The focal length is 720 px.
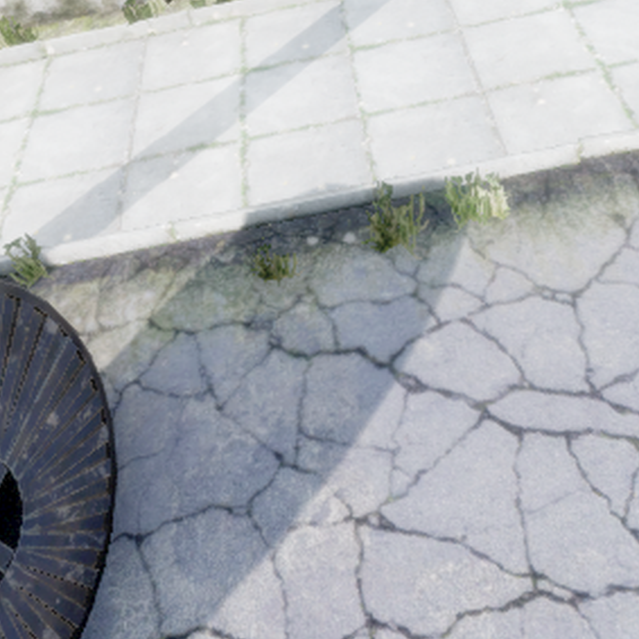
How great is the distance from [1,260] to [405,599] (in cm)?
384

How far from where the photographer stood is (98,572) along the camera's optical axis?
3.90 metres

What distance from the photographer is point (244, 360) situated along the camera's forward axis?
15.2 feet

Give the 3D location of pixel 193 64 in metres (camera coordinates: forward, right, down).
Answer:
(6.97, -1.17, -2.42)

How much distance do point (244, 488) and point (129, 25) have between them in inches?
208

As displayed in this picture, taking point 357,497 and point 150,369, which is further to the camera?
point 150,369

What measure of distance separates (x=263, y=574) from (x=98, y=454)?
3.50 ft

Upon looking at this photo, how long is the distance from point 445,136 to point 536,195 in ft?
3.19

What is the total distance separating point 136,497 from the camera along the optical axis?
165 inches

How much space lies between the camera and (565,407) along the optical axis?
3.96 m

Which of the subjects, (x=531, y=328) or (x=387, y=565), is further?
(x=531, y=328)

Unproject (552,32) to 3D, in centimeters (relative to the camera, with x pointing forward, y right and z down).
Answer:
(615, 204, -250)

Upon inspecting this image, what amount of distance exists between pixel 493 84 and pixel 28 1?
16.7 ft

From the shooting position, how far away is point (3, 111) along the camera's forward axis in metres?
7.09

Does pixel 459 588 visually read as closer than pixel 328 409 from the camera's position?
Yes

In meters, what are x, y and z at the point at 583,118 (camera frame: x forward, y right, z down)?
(5.39, 2.04, -1.54)

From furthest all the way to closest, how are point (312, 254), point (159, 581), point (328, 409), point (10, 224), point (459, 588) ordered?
1. point (10, 224)
2. point (312, 254)
3. point (328, 409)
4. point (159, 581)
5. point (459, 588)

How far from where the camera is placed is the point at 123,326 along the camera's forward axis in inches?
199

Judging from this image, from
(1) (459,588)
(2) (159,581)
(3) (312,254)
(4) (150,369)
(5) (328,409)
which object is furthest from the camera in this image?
(3) (312,254)

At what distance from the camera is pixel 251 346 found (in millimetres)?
4704

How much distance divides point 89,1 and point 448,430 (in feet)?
20.9

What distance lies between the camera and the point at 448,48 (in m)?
6.31

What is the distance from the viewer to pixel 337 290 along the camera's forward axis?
484 centimetres
